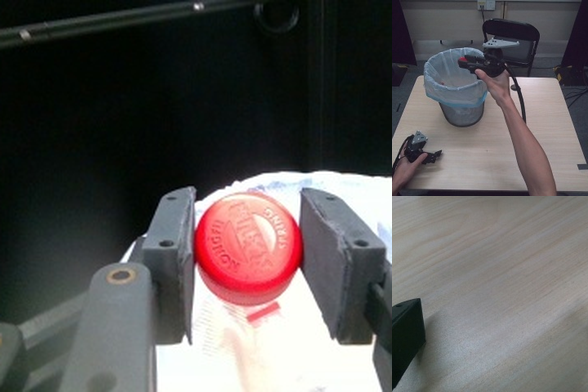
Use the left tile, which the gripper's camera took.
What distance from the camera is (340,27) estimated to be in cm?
121.6

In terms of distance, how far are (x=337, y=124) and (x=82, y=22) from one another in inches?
38.74

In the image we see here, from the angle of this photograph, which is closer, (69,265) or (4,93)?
(4,93)

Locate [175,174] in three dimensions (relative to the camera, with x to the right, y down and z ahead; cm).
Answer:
(-7.2, -8.0, 129.9)

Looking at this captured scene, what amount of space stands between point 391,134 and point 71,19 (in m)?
1.09

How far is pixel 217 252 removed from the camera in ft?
0.31

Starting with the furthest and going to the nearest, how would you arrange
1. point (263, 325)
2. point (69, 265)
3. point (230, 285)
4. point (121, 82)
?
point (69, 265) > point (121, 82) > point (263, 325) > point (230, 285)

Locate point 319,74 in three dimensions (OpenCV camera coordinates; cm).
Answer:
(47.5, -46.9, 133.6)

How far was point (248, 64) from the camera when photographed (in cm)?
127.6

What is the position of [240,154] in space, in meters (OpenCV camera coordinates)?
(0.178, -0.164, 1.387)

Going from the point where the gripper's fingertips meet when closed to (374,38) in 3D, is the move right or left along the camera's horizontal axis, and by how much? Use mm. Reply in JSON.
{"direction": "right", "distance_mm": 576}

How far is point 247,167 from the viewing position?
4.660 ft

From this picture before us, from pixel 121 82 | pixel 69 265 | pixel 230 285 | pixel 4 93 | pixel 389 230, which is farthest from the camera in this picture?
pixel 69 265

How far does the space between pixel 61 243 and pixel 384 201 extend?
1.14m

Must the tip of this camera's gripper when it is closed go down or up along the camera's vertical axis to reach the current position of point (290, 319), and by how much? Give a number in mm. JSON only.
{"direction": "down", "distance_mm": 102}

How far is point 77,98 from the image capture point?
106.5cm

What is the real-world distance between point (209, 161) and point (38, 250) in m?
0.67

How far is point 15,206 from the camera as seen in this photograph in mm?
1110

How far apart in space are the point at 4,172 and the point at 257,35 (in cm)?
94.4

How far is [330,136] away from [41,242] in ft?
3.82

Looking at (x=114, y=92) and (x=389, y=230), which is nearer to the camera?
(x=389, y=230)

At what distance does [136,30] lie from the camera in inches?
41.85

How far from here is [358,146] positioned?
134.8cm

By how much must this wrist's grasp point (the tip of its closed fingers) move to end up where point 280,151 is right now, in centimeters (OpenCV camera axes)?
(33.6, -19.4, 134.9)

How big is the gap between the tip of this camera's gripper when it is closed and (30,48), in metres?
1.05

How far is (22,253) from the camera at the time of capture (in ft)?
3.85

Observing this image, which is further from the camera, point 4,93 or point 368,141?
point 368,141
